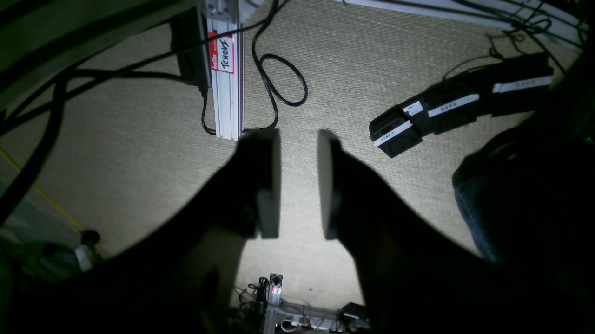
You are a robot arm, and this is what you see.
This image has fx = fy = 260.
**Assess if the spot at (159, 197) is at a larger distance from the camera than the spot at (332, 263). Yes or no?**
No.

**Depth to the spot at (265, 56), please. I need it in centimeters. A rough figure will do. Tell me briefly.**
About 61cm.

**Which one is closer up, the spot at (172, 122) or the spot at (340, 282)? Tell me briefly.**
I'd say the spot at (172, 122).

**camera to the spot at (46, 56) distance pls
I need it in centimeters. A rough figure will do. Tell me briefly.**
17cm or so.

